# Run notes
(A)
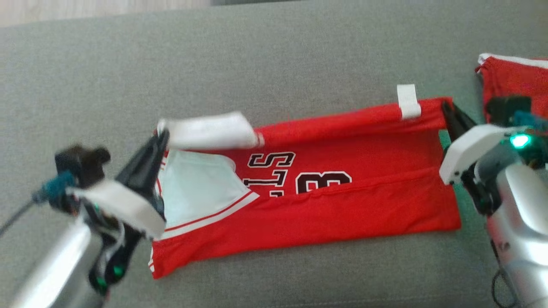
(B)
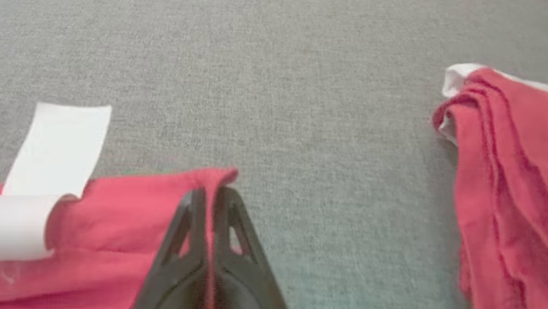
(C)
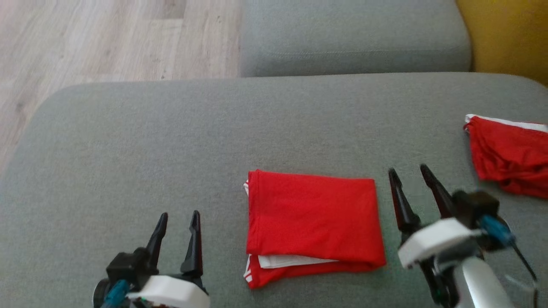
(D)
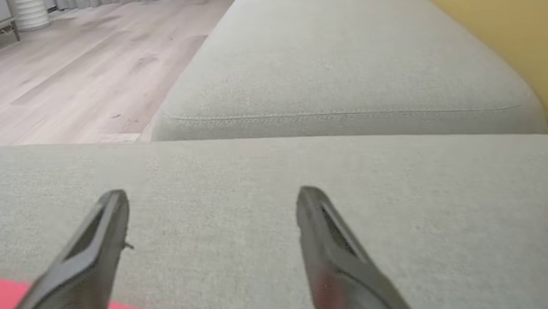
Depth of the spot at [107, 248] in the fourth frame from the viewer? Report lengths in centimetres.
about 8.4 cm
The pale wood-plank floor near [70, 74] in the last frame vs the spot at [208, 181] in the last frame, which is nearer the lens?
the spot at [208, 181] in the last frame
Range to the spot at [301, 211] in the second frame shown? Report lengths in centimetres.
about 17.2 cm
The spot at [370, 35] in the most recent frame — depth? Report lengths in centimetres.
about 77.3 cm
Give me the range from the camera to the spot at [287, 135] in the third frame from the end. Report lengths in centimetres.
about 19.7 cm
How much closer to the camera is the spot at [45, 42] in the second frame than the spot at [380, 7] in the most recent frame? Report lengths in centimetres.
73.8 cm
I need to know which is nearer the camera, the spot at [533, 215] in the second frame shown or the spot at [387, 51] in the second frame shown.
the spot at [533, 215] in the second frame shown
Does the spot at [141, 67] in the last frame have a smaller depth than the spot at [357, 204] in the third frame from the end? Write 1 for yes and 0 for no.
0
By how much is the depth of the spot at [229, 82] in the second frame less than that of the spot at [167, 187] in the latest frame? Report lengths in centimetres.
13.7 cm
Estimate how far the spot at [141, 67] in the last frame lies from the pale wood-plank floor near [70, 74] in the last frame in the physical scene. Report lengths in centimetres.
about 37.3 cm
